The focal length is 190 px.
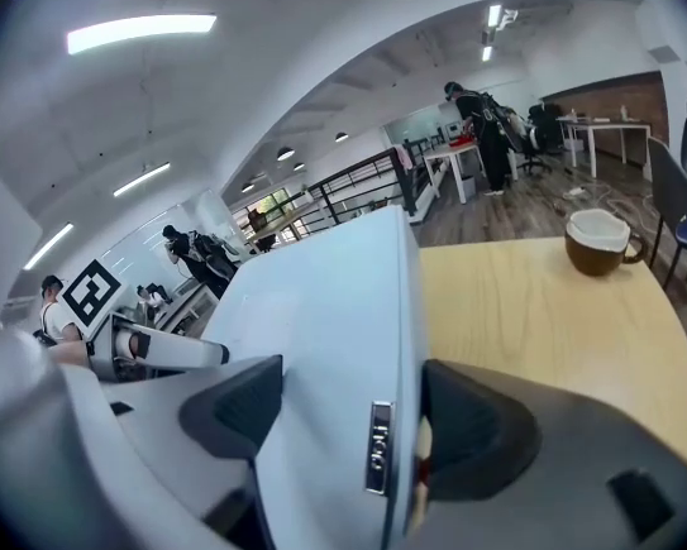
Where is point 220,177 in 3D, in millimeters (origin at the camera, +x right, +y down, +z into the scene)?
(-3163, -2447, 4072)

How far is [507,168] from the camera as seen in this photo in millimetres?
2164

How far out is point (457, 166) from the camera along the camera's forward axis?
1984 millimetres

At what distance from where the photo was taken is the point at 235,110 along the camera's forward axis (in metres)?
2.569

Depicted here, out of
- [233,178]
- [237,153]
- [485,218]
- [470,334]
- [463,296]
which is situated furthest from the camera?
[233,178]

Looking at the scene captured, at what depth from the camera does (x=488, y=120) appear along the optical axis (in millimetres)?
1525

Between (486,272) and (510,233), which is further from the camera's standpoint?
(510,233)

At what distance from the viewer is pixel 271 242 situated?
4.080m

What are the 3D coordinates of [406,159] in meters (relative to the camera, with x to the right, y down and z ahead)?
(0.781, -1.435, 2.063)

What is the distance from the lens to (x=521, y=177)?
207.4 centimetres

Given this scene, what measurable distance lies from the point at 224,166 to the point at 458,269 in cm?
521.9

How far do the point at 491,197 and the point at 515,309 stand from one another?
2.710 metres

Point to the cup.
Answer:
(599, 245)

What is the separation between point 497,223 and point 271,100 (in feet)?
11.415

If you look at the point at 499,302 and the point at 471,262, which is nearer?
the point at 499,302

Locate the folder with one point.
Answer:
(328, 359)

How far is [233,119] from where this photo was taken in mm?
2729

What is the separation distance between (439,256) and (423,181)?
3.284 metres

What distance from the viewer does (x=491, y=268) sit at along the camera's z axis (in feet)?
0.894
